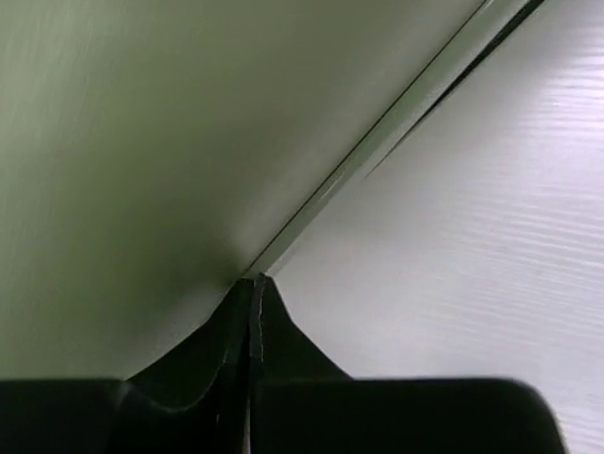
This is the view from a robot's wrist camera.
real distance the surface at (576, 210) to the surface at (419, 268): 8 centimetres
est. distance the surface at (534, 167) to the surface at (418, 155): 6 centimetres
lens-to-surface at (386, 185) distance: 27 centimetres
